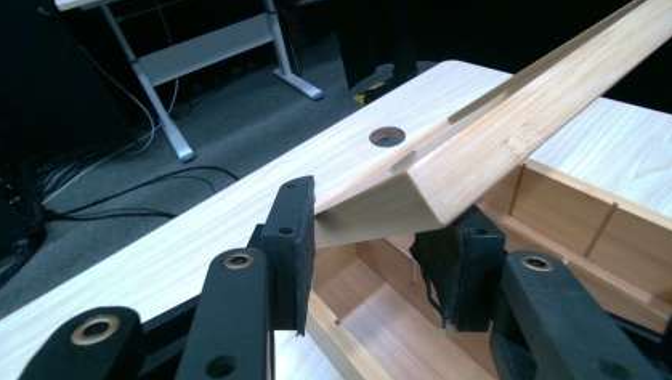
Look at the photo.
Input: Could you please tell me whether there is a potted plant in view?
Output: No, there is no potted plant in view.
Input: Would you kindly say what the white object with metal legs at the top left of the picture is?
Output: It appears to be a table or desk with a white frame.
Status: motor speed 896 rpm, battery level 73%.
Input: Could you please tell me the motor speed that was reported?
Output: The reported motor speed is 896 rpm.
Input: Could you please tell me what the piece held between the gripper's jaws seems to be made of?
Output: Light-coloured wood, possibly bamboo.
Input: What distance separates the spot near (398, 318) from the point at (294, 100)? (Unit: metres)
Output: 1.91 m
